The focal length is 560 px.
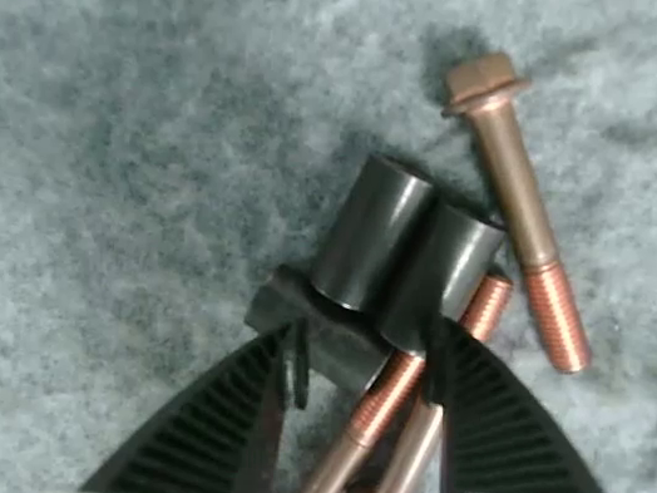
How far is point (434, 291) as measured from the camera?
12.6 centimetres

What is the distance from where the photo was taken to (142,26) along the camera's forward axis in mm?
145

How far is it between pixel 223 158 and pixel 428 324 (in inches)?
2.61

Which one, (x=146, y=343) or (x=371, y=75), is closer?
(x=371, y=75)

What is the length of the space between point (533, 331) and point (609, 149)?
0.046m

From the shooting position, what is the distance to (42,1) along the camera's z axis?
0.494 ft

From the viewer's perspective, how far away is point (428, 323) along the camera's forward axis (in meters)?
0.127

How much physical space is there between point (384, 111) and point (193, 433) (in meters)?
0.083

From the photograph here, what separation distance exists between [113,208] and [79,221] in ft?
0.036

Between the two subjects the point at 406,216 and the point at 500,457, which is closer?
the point at 500,457

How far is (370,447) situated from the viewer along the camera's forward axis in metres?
0.144

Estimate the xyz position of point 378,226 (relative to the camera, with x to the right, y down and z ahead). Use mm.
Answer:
(11, -4, 126)

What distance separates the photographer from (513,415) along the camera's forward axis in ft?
0.306

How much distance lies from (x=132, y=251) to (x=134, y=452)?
7.9 centimetres

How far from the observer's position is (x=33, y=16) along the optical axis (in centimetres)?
15.2

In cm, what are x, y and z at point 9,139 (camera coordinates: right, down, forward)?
(-8.8, -2.9, 16.0)

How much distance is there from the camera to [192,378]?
0.158 metres

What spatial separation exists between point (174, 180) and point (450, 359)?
8.6 centimetres

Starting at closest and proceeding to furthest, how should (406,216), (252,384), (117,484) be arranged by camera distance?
(117,484)
(252,384)
(406,216)

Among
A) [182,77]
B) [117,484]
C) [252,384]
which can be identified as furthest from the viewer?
[182,77]

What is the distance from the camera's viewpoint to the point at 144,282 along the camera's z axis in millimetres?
157

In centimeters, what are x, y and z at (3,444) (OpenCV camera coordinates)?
(-9.8, 6.0, 17.7)

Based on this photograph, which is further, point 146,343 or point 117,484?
point 146,343
